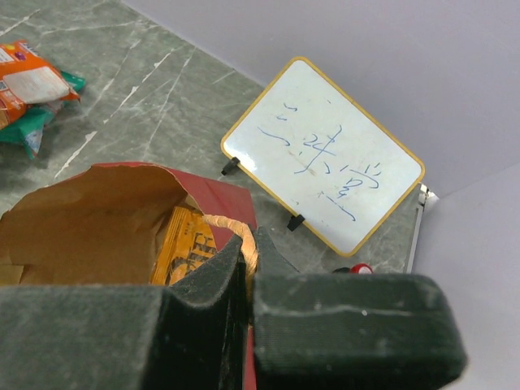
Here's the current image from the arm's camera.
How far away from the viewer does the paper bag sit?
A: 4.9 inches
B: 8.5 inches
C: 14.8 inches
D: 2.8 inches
C
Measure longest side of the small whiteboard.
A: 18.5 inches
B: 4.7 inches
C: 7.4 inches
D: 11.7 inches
D
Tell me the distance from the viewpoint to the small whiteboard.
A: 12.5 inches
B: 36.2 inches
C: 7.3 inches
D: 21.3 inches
D
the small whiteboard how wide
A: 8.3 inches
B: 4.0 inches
A
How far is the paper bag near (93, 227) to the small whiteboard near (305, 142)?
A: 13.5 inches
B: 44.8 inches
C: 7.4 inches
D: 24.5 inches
A
